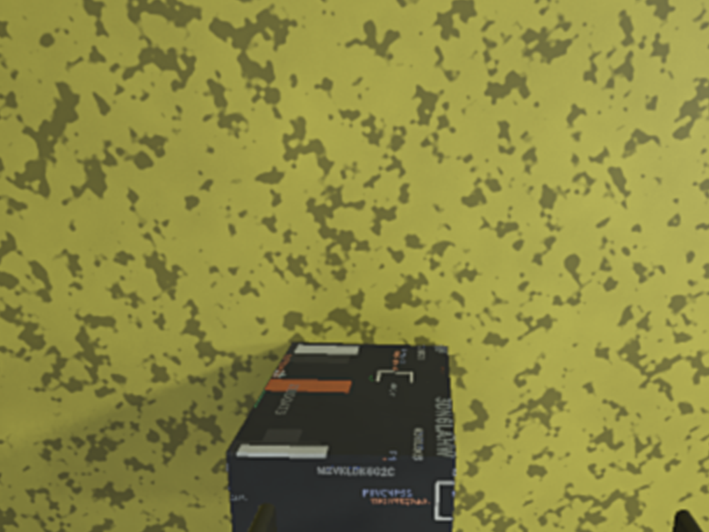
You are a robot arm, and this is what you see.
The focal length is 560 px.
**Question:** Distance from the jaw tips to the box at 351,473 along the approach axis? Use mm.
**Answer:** Approx. 48 millimetres

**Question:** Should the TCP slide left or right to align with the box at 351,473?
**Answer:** Left

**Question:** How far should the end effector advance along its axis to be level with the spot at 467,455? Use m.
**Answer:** Approx. 0.147 metres

